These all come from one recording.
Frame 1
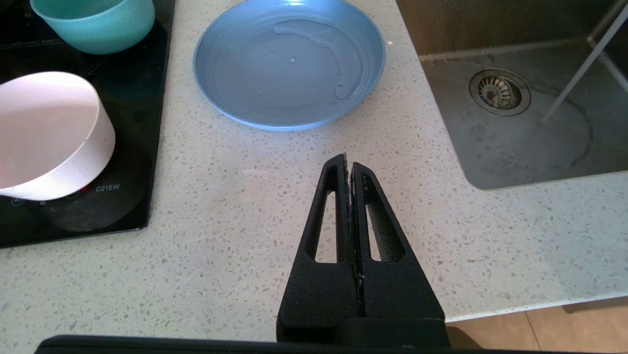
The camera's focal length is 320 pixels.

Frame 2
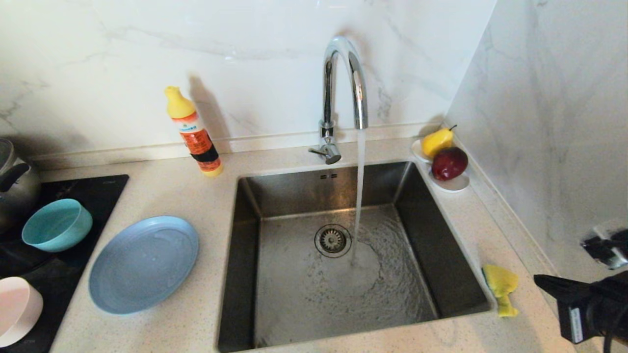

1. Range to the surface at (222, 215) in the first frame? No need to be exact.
29cm
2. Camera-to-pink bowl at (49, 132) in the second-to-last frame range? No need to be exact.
32cm
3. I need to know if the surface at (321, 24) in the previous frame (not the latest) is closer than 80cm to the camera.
yep
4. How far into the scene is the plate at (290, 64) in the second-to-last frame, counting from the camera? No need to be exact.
37cm
